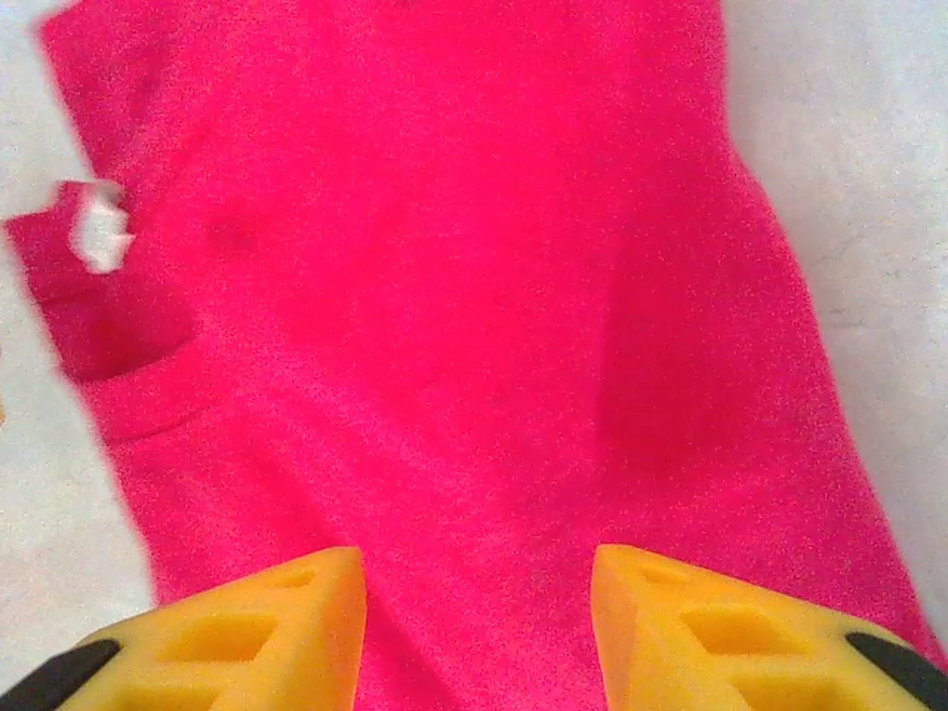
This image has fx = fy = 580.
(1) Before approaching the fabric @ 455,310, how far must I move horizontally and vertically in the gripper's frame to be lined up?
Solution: It's 0.2 inches to the left and 0.8 inches up in the gripper's frame.
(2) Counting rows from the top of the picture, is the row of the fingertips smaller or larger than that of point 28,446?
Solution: The row number is larger for the fingertips.
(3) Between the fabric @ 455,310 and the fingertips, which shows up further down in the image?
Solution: In the image, the fingertips appear further down.
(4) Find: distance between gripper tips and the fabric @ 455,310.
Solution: 2.6 inches from the fingertips.
